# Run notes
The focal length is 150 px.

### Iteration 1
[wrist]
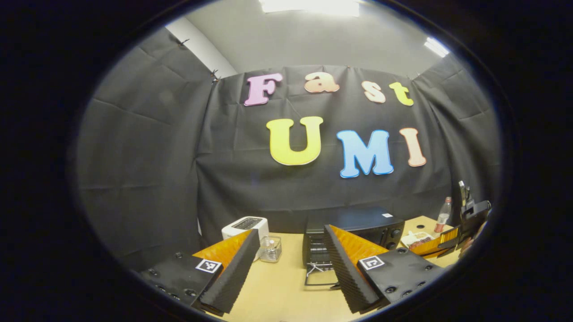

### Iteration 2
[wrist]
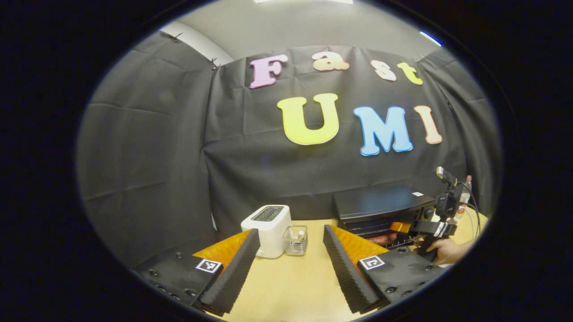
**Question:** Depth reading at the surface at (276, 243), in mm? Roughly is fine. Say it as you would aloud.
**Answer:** Four hundred twenty-five millimetres.

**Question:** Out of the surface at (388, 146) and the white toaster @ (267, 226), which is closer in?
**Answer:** The white toaster @ (267, 226).

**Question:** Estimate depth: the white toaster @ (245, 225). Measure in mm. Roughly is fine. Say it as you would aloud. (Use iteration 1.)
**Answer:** Five hundred thirty millimetres.

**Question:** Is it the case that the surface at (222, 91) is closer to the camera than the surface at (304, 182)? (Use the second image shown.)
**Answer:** Nope.

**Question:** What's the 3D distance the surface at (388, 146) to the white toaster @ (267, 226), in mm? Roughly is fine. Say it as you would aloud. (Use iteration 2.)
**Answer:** Seven hundred seventy-seven millimetres.

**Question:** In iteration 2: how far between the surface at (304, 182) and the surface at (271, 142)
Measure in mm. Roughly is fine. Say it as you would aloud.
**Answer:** Three hundred nine millimetres.

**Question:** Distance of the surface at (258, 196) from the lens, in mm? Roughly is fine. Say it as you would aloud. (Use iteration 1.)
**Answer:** Eight hundred twenty-one millimetres.

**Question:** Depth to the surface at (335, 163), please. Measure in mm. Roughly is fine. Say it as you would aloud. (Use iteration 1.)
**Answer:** Eight hundred twelve millimetres.

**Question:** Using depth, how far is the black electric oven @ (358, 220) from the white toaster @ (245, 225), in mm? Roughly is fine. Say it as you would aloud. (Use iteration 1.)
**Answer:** Four hundred fifty-two millimetres.

